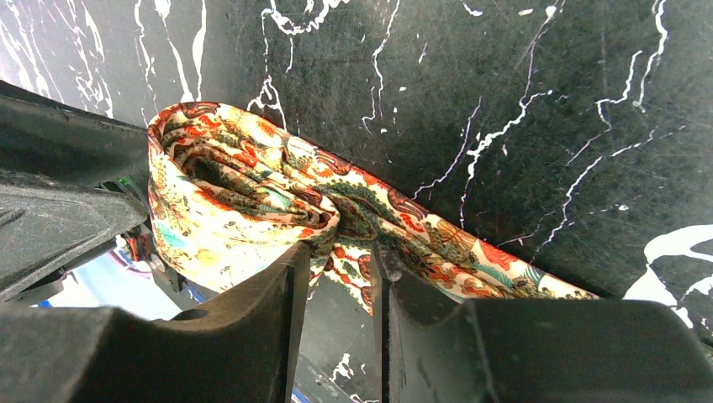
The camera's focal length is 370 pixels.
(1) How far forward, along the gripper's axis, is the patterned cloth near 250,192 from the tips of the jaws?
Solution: About 2.4 centimetres
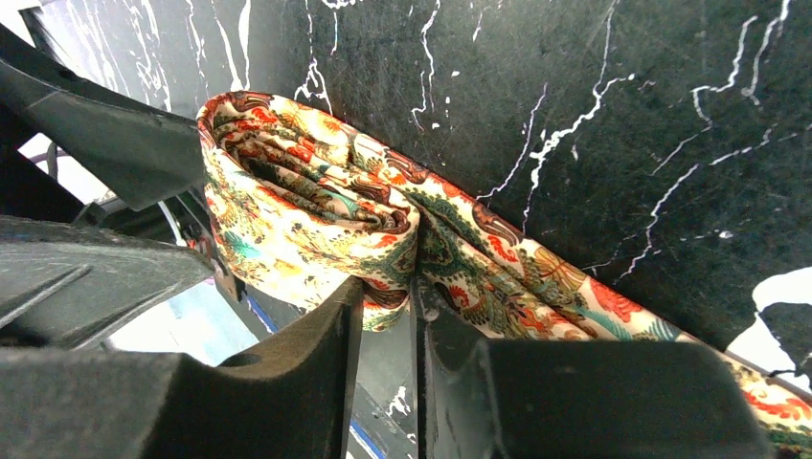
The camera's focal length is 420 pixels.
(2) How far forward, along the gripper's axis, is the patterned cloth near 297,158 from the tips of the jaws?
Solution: About 3.7 centimetres
